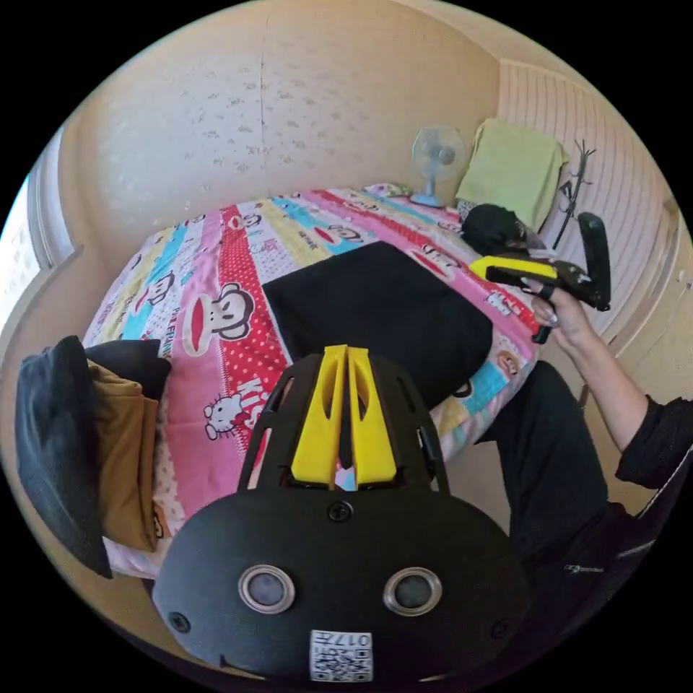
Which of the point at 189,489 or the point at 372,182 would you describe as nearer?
the point at 189,489

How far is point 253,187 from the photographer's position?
1039mm

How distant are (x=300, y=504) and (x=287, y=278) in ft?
1.414

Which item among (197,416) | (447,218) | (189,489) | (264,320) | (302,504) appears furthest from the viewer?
(447,218)

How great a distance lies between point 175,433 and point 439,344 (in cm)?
48.6

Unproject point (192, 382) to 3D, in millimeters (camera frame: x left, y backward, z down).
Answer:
(308, -327, 58)

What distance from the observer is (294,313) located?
354 mm

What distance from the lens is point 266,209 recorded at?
0.938 meters

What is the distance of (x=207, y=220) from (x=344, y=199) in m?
0.886

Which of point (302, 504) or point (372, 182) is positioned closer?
point (302, 504)

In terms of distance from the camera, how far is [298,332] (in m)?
0.332

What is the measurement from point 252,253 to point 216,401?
1.792 feet

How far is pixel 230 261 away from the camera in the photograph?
1.909 feet

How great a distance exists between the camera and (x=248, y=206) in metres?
0.997

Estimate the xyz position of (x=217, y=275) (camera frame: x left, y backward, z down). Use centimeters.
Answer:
(41.3, -53.2, -24.7)

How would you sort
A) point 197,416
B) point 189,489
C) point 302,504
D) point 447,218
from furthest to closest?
point 447,218
point 197,416
point 189,489
point 302,504

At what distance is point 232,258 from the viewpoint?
597 millimetres

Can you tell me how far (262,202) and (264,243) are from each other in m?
0.728

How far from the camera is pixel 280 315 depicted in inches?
13.83

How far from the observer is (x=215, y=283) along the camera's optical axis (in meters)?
0.508

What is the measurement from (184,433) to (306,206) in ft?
4.025

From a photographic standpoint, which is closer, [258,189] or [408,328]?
[408,328]

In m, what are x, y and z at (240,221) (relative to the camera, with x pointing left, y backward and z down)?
(0.564, -0.837, -0.694)
